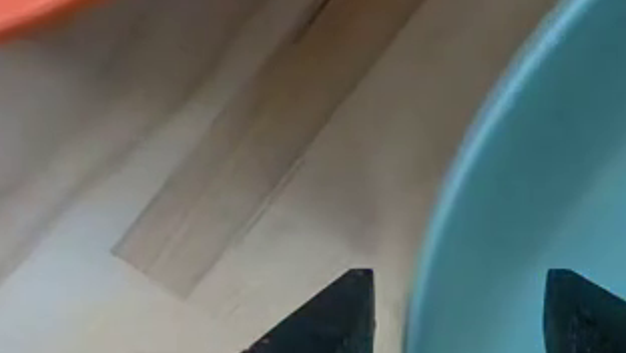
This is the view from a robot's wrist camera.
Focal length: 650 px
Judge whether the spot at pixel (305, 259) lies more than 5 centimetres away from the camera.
Yes

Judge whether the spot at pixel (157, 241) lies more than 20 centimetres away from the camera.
No

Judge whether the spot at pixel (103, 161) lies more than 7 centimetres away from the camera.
Yes

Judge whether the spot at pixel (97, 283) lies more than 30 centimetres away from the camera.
No

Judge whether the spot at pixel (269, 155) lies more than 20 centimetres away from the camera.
No

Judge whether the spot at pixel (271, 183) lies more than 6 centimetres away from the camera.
Yes

